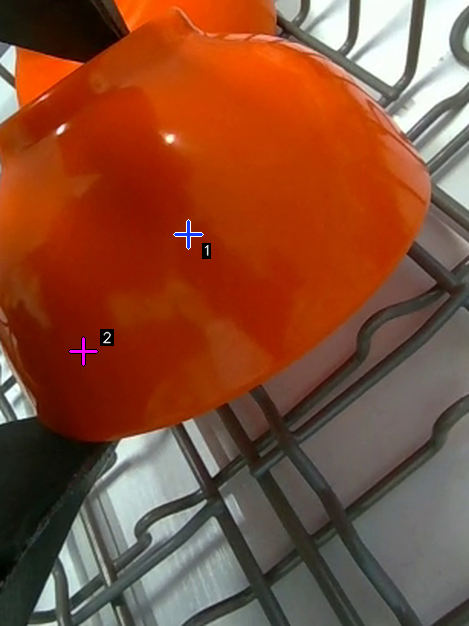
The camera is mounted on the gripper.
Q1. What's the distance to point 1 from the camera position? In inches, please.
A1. Estimated at 4.0 in.

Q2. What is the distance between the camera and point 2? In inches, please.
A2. 4.3 in.

